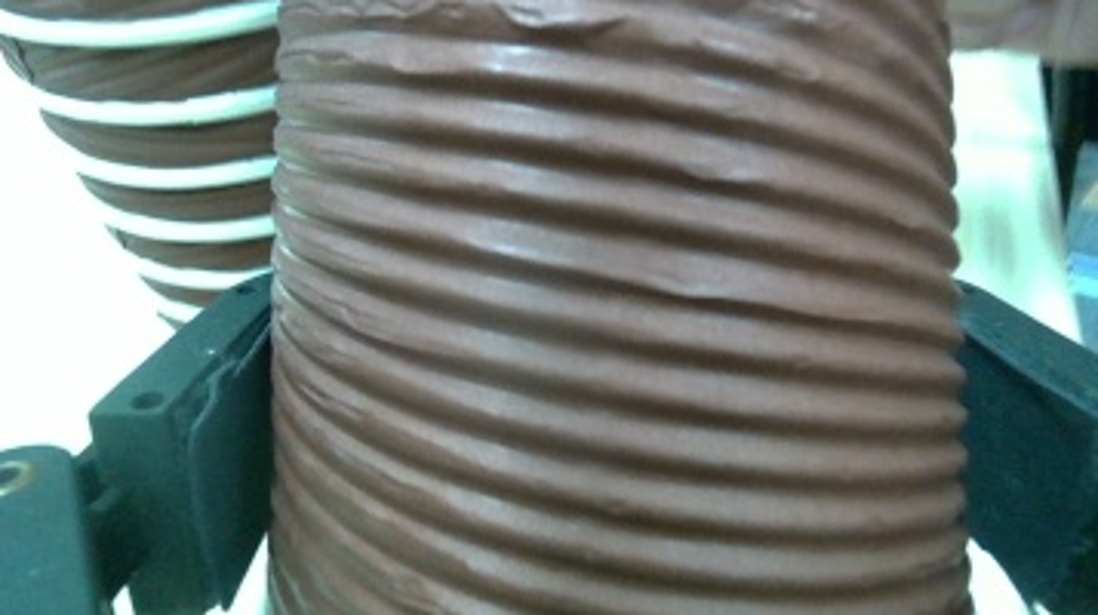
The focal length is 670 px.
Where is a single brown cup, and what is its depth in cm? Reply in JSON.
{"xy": [613, 269], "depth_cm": 5.2}
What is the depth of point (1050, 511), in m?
0.063
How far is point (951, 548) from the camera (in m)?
0.061
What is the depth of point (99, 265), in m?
0.258
